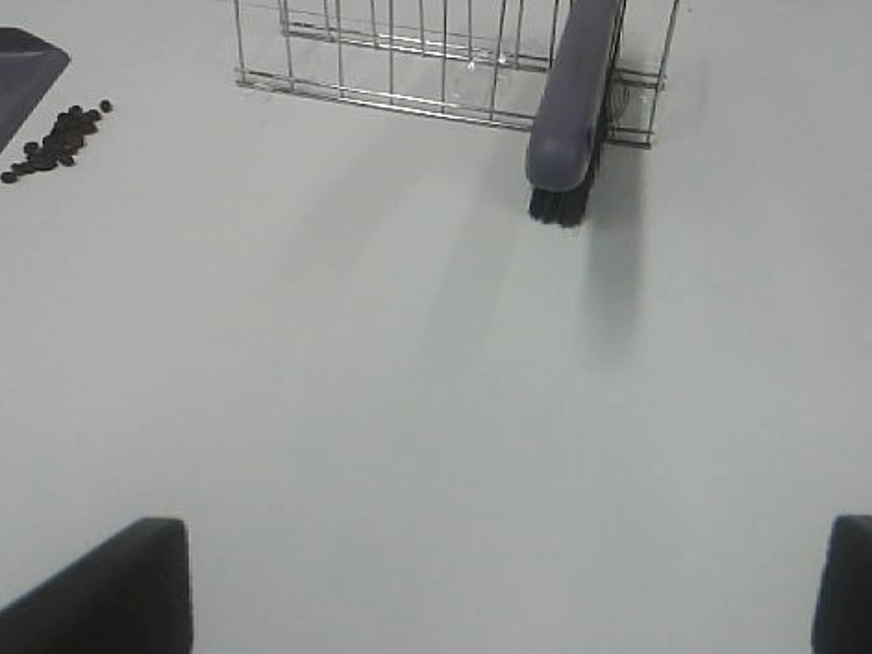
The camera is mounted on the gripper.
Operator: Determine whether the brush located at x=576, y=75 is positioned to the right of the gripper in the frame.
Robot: Yes.
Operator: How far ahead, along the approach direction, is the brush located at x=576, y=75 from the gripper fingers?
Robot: 0.410 metres.
